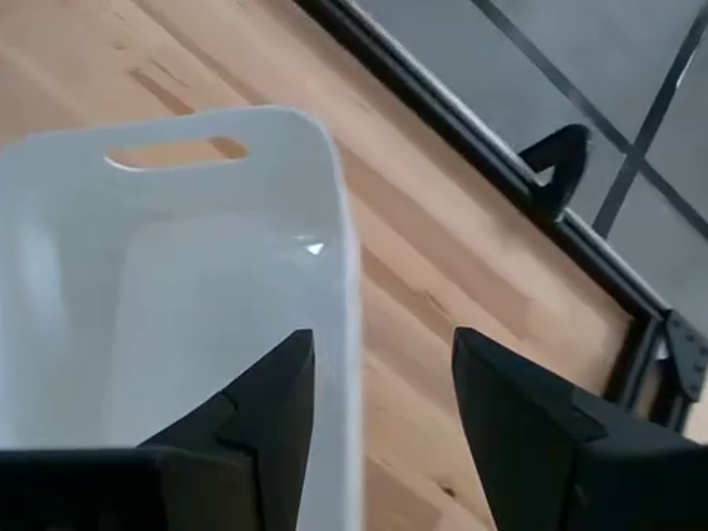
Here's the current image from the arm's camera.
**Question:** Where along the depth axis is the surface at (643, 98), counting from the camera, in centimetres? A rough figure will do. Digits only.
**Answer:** 193

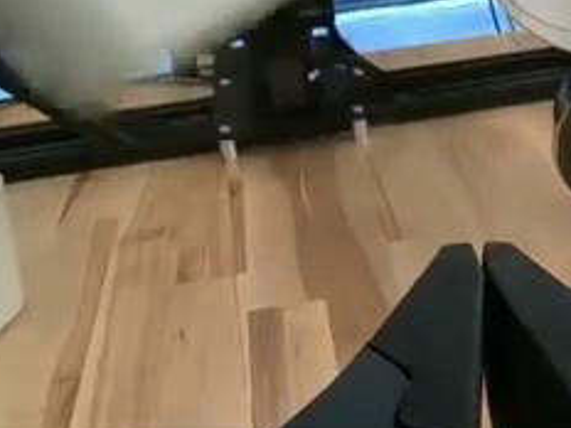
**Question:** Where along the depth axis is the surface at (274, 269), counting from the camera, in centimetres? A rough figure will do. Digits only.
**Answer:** 50

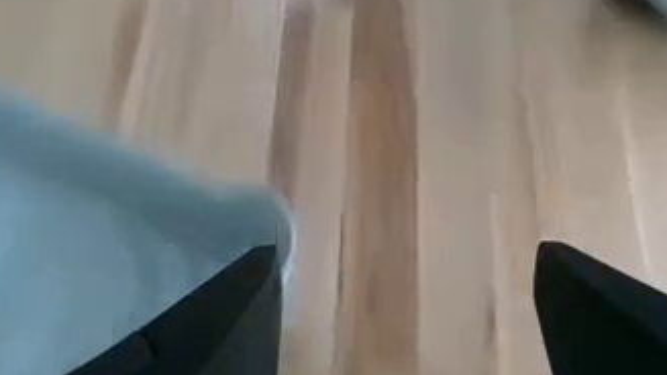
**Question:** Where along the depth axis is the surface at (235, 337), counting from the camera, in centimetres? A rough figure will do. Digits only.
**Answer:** 8

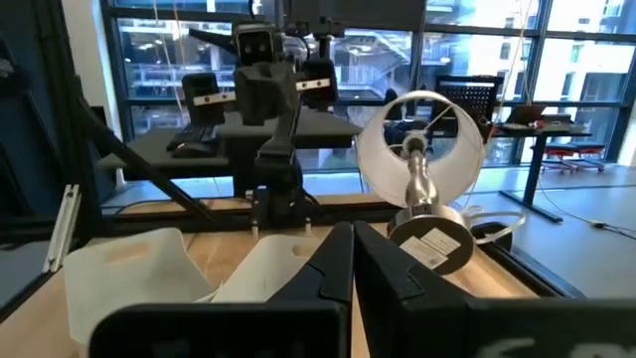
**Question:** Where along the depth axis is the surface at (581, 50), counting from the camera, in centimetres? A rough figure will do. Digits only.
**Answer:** 363

